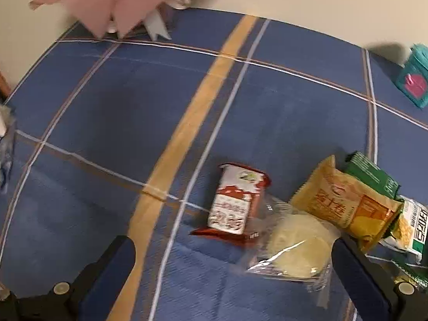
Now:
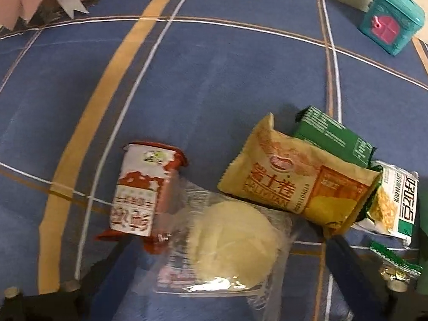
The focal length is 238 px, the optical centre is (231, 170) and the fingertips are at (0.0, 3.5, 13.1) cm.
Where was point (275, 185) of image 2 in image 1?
[333, 205]
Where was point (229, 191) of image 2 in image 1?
[298, 207]
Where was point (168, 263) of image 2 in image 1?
[256, 255]
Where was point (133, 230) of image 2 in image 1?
[228, 229]
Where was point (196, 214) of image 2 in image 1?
[281, 220]
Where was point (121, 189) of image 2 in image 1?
[220, 197]
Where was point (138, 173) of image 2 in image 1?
[234, 187]
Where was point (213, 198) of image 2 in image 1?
[293, 210]
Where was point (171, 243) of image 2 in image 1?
[259, 240]
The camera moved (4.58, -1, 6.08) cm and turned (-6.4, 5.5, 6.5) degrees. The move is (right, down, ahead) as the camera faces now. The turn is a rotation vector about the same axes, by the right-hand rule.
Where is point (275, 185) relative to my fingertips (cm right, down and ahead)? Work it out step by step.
Same point in image 1: (333, 205)
Lens distortion: too large to triangulate
Estimated depth ≈ 15.2 cm
Right of the camera = (x - centre x) · depth / focal length = (275 - 231) · 15.2 / 238 = 2.8 cm
Down from the camera = (y - centre y) · depth / focal length = (185 - 170) · 15.2 / 238 = 1.0 cm
Offset = (right, down, depth) - fingertips = (2.8, 1.0, 15.2) - (0.0, 3.5, 13.1) = (2.8, -2.5, 2.1) cm
Between the fingers? no
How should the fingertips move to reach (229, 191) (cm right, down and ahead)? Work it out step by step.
Same point in image 1: (298, 207)
Lens distortion: small
With the camera's turn undone = (298, 207) rotated by (6.4, -5.5, -6.5) degrees = (276, 173)
Disparity in x = 276 - 229 = 47 px
Pixels from centre = 276 - 231 = 45 px
Depth = (focal length · move right - pixels from centre · move ahead) / disparity = (238 · 4.58 - 45 · 6.08) / 47 = (1090.04 - 273.6) / 47 = 816.44 / 47 = 17.4 cm
Right of the camera = (x - centre x) · depth / focal length = (229 - 231) · 17.4 / 238 = -0.1 cm
Down from the camera = (y - centre y) · depth / focal length = (191 - 170) · 17.4 / 238 = 1.5 cm
Offset = (right, down, depth) - fingertips = (-0.1, 1.5, 17.4) - (0.0, 3.5, 13.1) = (-0.1, -2.0, 4.3) cm
Between the fingers? no
